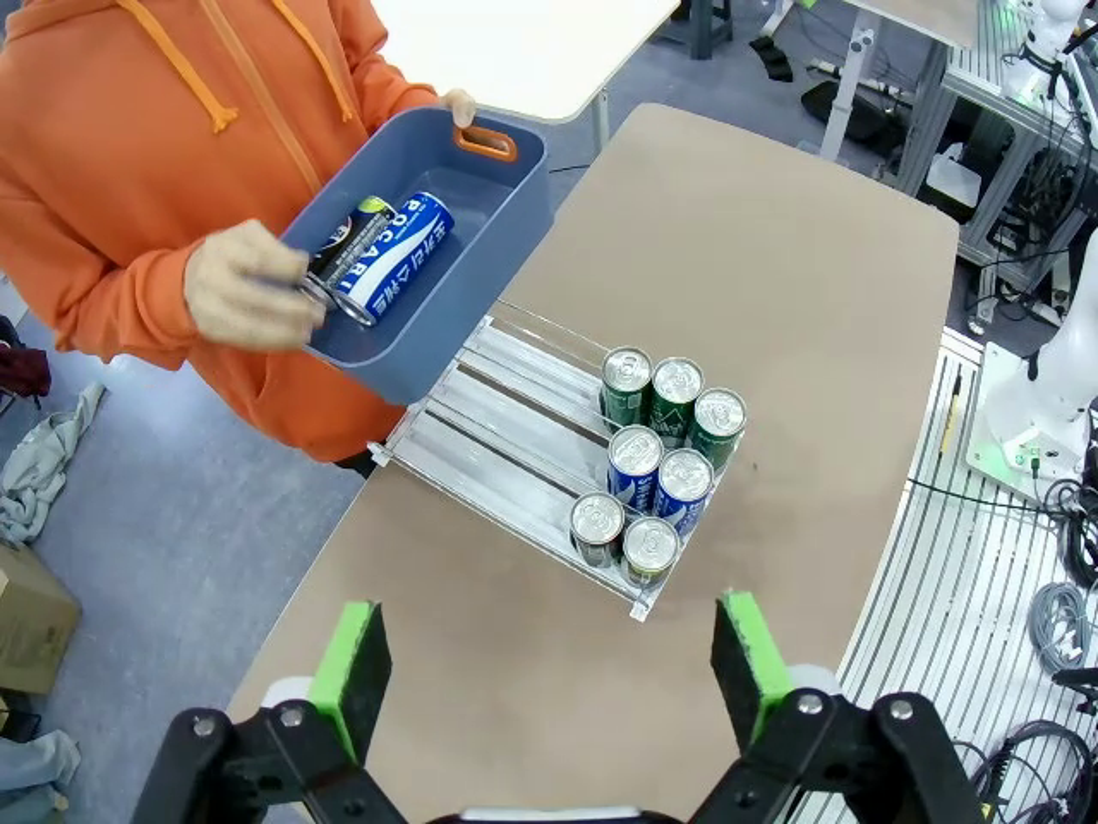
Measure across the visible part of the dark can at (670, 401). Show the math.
Actual span ≈ 4.0 cm
Edges: (652, 395), (692, 408)
Span in pixels = √((692 − 652)² + (408 − 395)²) = 42 px
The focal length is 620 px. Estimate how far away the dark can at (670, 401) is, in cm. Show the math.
Distance = focal length × actual span ÷ span in pixels = 620 × 4.0 ÷ 42 = 59.0 cm
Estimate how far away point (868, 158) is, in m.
2.108
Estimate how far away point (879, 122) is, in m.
2.122
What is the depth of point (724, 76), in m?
2.384
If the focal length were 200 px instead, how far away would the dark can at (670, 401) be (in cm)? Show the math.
Distance = focal length × actual span ÷ span in pixels = 200 × 4.0 ÷ 42 = 19.0 cm
